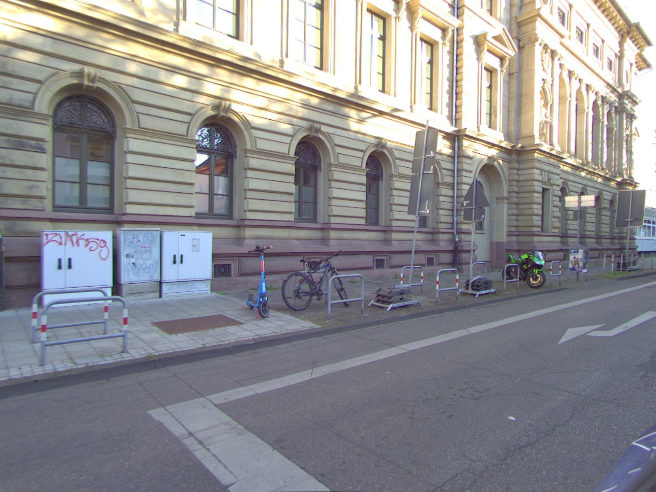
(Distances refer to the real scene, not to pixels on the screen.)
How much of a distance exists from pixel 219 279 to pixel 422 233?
918 centimetres

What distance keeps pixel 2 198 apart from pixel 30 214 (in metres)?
0.51

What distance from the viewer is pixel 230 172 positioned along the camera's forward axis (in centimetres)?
1102

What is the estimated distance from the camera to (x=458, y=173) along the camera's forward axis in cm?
1719

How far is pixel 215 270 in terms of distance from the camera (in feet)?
33.8

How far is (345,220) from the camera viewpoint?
13133mm

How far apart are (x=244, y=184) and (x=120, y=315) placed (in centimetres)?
488

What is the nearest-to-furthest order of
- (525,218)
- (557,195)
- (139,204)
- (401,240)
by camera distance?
(139,204)
(401,240)
(525,218)
(557,195)

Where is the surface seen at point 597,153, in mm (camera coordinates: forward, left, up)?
(27967, -18255, 6050)

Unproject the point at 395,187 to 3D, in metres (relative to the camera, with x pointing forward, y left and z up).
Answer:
(14.76, -2.41, 2.04)

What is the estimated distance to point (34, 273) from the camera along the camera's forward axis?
7537mm

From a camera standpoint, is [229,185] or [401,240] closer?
[229,185]

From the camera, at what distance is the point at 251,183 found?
1072cm

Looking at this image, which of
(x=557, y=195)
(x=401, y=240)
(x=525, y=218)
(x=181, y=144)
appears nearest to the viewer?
(x=181, y=144)

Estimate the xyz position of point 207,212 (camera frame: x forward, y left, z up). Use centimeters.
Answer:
(1055, 316, 83)

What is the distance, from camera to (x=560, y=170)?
21224 millimetres

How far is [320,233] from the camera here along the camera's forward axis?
12.8 meters

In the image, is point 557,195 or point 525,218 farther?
point 557,195

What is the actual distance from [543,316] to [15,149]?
10.5 meters

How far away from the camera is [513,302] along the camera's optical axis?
10.1 metres

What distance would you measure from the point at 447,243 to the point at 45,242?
13741mm

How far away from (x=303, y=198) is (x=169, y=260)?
200 inches

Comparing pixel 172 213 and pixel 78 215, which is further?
pixel 172 213
